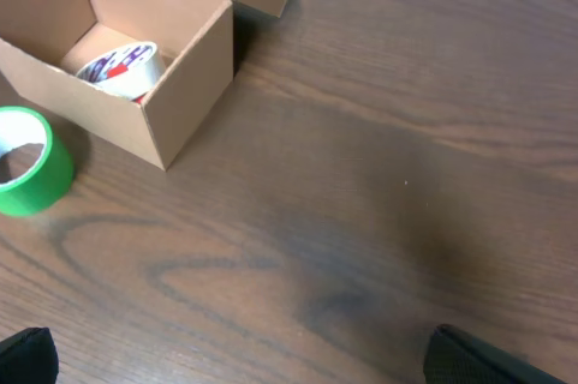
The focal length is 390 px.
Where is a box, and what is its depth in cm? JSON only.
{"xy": [40, 36], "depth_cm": 39.8}
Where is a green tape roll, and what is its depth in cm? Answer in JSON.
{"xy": [7, 127], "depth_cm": 36.5}
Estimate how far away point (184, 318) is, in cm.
32.4
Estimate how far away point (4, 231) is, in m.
0.356
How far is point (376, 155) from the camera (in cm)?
38.7
